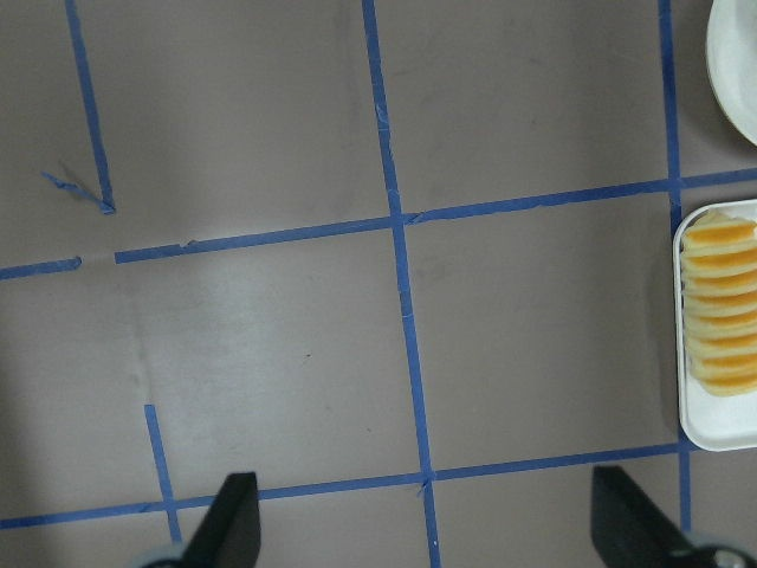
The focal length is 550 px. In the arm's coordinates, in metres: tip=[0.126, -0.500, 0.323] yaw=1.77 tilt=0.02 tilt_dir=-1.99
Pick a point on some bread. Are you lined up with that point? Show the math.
Bread: pixel (718, 257)
Where the gripper would land: (401, 312)
Offset right in the picture ≈ 0.251 m
Offset up in the picture ≈ 0.044 m
Picture right, in the arm's axes = (cos(yaw), sin(yaw)) = (cos(1.77), sin(1.77)) = (-0.198, 0.980)
Picture up, in the arm's axes = (-sin(yaw), cos(yaw)) = (-0.980, -0.198)
Move = offset right × picture right + offset up × picture up = 0.251 × (-0.198, 0.980) + 0.044 × (-0.980, -0.198) = (-0.093, 0.237) m
Target = tip + move = (0.126, -0.500) + (-0.093, 0.237) = (0.033, -0.263) m
Length of the move = √((-0.093)² + 0.237²) = 0.255 m
Lined up (within 0.02 m)? 0.255 ≥ 0.02, so no
